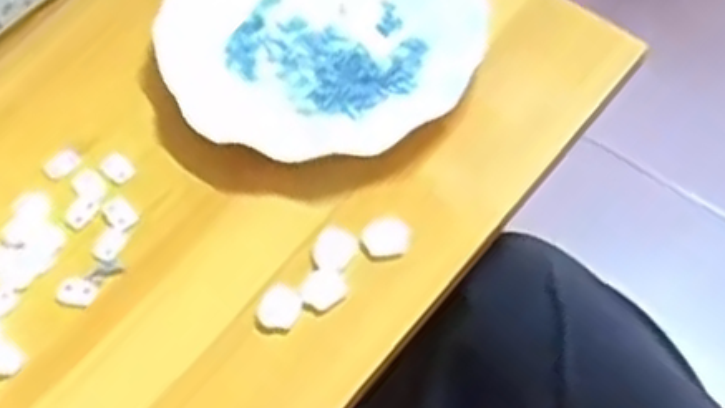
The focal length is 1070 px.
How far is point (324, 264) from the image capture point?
21.71 inches

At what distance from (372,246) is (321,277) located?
32 mm

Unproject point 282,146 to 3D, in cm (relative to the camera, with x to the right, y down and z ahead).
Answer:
(-4.3, -3.1, 58.0)

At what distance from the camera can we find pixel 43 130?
0.608 meters

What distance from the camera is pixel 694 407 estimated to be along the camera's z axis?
0.567 metres

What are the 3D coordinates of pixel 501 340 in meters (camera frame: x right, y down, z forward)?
(0.074, 0.073, 0.565)

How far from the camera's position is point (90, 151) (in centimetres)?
59.8

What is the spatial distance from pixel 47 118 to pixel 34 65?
0.044 metres

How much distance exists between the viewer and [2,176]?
59.4 centimetres

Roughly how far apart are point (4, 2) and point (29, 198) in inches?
4.85

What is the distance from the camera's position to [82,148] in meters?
0.600

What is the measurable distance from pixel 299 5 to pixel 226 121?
3.93 inches

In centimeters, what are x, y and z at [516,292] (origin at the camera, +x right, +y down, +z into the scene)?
(8.3, 4.8, 57.6)

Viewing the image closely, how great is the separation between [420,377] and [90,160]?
8.62 inches

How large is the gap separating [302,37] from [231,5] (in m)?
0.048

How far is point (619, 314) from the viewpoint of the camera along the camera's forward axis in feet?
1.900

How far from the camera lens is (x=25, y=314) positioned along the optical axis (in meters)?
0.549

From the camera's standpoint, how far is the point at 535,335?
564 millimetres
